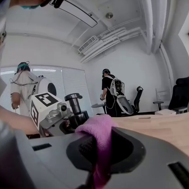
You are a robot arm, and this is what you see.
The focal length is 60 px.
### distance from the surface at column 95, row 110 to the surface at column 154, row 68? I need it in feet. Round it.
10ft

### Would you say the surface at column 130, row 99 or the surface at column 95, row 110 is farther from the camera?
the surface at column 95, row 110

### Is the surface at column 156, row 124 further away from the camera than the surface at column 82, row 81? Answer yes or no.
no

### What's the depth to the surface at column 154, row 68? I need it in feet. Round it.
4ft

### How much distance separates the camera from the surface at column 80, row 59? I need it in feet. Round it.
9ft

